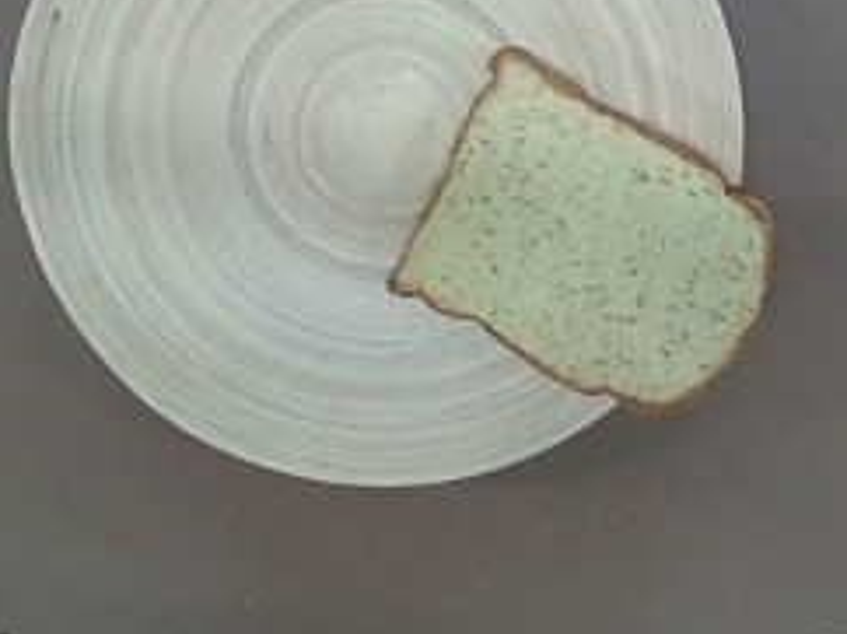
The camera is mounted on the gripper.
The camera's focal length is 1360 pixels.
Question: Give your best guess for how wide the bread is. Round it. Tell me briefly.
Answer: Around 5 inches, I'd say.

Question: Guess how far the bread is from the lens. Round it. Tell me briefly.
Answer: Roughly 22 inches.

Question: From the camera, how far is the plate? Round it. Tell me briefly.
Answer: The depth is 22 inches.

